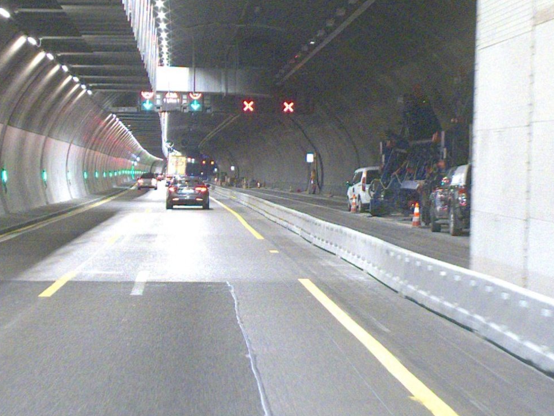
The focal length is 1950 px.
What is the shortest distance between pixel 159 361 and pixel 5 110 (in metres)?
44.1

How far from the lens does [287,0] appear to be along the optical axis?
7622cm

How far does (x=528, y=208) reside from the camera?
2199 centimetres

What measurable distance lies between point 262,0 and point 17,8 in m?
31.5

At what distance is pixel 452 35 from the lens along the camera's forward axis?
207ft

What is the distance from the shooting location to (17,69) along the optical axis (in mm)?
56350

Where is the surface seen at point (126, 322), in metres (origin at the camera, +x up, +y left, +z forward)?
(-1.14, 1.51, 19.48)

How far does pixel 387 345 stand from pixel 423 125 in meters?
56.9

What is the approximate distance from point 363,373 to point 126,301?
809 centimetres

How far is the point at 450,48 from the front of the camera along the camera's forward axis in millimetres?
66963

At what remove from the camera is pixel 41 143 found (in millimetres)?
74088

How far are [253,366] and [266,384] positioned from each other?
4.33 feet

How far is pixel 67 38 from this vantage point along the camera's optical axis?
57.1 metres

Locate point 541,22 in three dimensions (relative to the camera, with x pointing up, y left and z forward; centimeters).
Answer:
(201, -289, 2137)

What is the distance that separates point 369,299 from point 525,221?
2.32 meters

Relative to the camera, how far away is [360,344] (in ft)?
56.6

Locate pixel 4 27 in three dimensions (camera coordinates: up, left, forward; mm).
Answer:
(4361, 6641, 47352)

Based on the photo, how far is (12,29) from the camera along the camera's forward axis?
48795 mm
